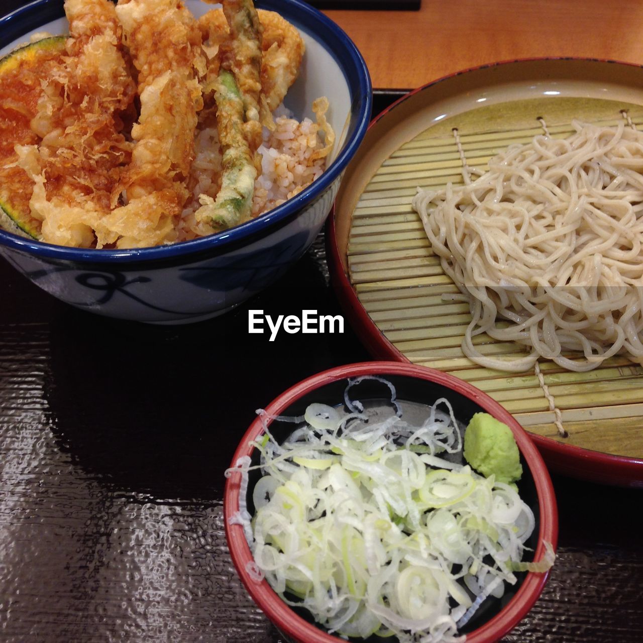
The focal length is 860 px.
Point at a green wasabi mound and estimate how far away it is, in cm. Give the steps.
Position in the image: (492, 449)
Opposite edges: (472, 417), (514, 481)
Apparent size = sqrt((514 - 472)^2 + (481 - 417)^2) = 77 px
True size ≈ 2.2 cm
Distance from the camera = focal length * true size / apparent size = 860 * 2.2 / 77 = 24.6 cm
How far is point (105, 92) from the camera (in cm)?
30.5
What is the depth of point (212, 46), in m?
0.32
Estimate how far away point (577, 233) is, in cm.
34.9
